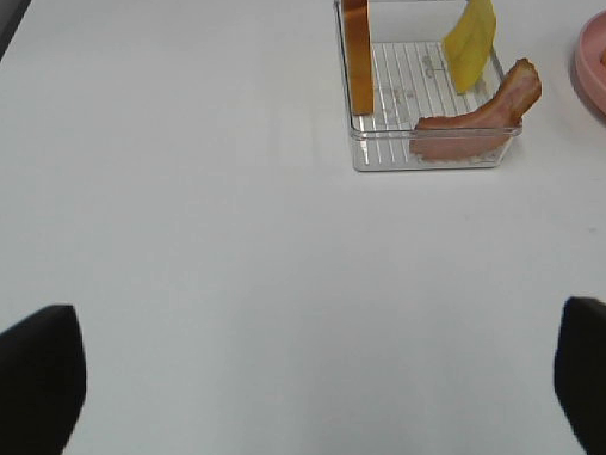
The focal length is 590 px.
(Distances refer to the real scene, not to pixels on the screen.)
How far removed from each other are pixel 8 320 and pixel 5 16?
406 mm

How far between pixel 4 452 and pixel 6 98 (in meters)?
0.512

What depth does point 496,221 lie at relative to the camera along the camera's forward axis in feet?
1.475

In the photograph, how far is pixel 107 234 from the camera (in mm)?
444

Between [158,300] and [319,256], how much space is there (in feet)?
0.381

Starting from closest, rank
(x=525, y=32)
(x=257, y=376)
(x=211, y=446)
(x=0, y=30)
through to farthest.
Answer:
1. (x=211, y=446)
2. (x=257, y=376)
3. (x=525, y=32)
4. (x=0, y=30)

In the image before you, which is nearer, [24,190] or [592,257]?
[592,257]

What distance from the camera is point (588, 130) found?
0.507m

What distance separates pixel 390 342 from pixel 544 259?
13.5 centimetres

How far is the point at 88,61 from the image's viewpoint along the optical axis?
0.565 m

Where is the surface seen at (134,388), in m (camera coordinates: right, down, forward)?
(-0.103, 0.098, 0.374)

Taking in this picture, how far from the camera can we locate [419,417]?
0.362 m

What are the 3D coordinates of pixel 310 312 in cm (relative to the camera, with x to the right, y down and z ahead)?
(0.5, 5.7, 40.4)

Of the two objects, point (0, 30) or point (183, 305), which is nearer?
point (183, 305)

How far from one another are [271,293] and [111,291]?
0.110 m

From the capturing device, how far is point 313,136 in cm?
50.4

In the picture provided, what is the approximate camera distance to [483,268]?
1.391 feet

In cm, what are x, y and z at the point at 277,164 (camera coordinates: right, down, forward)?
(-2.1, -5.2, 48.6)

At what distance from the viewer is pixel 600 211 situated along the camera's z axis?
45.4cm

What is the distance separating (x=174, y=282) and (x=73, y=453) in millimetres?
119

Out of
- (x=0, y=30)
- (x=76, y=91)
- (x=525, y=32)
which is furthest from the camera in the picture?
(x=0, y=30)

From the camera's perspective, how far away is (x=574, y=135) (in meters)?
0.504
